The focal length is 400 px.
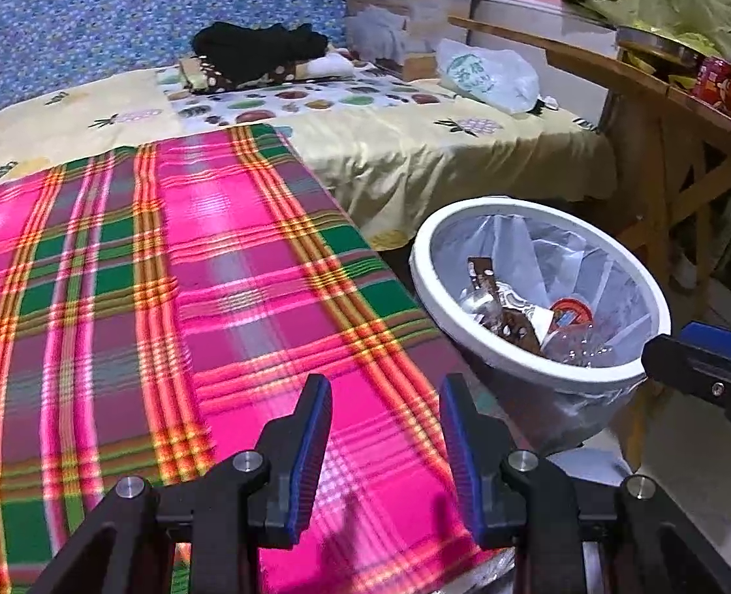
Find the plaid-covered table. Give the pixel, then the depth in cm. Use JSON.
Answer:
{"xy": [133, 312], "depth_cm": 25.0}

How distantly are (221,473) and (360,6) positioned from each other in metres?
1.56

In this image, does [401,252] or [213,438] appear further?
[401,252]

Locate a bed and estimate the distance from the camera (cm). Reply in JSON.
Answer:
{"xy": [459, 149], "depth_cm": 75.7}

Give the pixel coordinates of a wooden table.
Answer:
[719, 129]

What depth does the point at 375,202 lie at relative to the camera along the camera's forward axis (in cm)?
73.6

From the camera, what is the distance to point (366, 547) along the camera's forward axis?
6.13 inches

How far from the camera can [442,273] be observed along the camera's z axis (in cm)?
37.3

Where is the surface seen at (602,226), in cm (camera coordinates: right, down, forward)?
(73.3, -21.5, 107.8)

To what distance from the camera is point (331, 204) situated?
374 millimetres

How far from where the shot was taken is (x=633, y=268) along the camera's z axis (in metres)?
0.34

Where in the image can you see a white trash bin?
(440, 273)

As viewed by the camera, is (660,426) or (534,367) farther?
(660,426)

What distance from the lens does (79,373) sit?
0.21 meters

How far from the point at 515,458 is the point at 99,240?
36.7 centimetres

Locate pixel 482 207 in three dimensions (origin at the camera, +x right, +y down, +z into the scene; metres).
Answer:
(0.118, -0.090, 0.390)

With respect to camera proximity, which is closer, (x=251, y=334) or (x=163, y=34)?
(x=251, y=334)

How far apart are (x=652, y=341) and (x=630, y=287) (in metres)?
0.27

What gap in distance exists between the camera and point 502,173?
0.83 metres

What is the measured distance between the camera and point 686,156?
0.75 m

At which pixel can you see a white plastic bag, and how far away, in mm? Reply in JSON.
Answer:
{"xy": [488, 76], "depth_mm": 1006}
